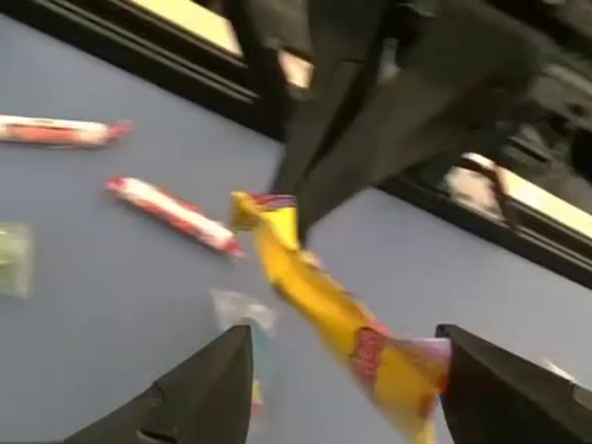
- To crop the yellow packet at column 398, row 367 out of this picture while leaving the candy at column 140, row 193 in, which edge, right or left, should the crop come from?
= right
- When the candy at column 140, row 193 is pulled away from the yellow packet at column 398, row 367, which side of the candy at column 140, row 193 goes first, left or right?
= left
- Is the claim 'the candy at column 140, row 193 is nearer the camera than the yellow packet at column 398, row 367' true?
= no
